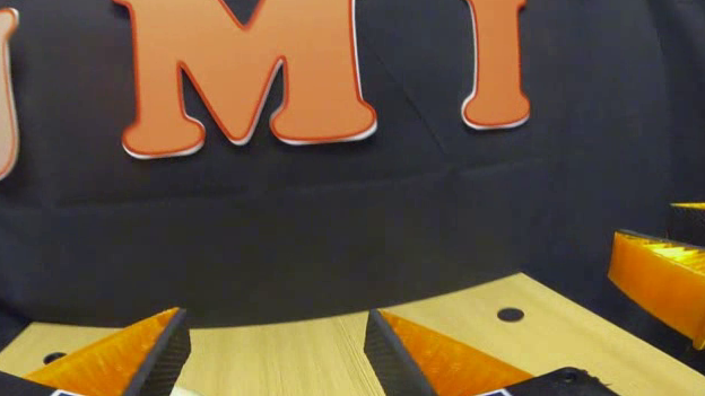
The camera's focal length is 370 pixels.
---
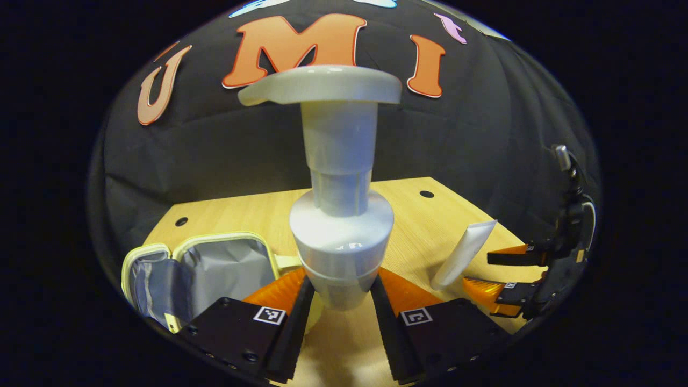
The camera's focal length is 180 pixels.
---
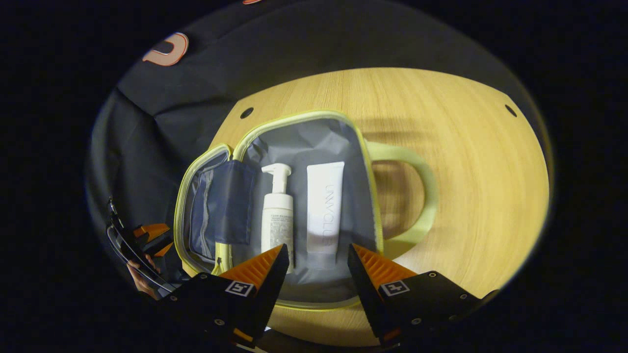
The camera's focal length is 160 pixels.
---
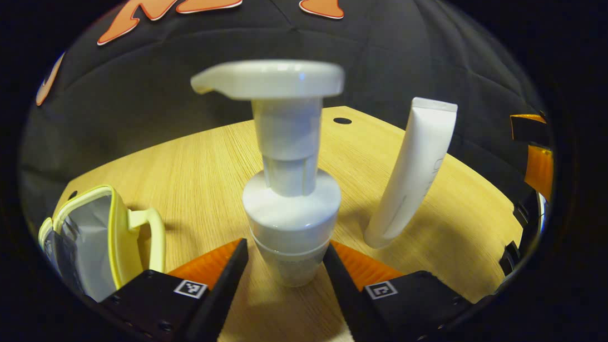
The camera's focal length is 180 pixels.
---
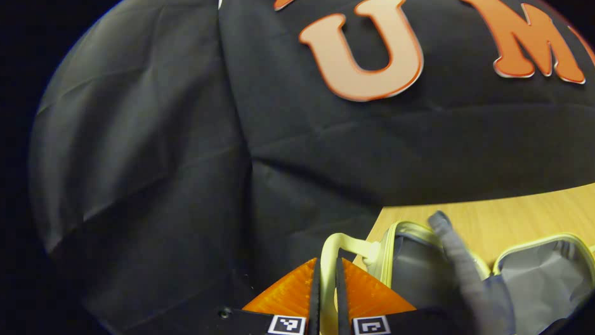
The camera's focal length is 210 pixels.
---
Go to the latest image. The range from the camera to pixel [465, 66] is 314 mm.
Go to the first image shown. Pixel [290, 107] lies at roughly 452 mm from the camera.
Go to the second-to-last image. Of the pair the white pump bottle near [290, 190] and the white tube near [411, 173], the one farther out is the white tube.
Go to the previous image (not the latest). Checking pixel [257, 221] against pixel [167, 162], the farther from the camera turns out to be pixel [167, 162].
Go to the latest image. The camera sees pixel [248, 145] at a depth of 785 mm.
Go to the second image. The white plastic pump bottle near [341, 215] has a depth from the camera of 77 mm.
